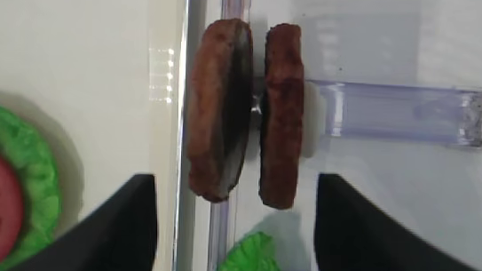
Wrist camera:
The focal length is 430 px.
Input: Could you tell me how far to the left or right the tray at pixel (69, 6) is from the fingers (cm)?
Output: left: 10.0 cm
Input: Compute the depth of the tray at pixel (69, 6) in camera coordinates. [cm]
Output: 26.4 cm
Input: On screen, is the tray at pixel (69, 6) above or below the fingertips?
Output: above
